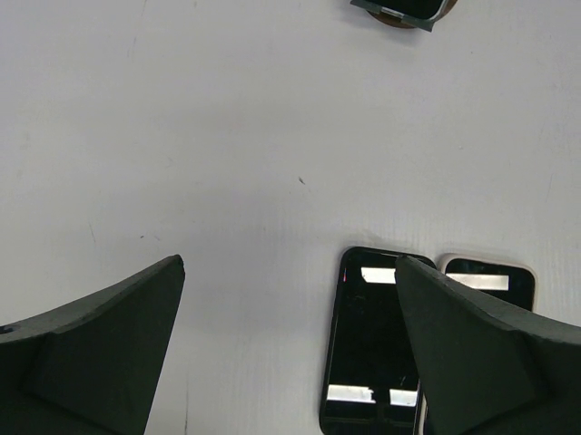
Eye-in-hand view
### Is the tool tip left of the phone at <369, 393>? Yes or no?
yes

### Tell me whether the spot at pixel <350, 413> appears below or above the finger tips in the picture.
below

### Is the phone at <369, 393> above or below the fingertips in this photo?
below

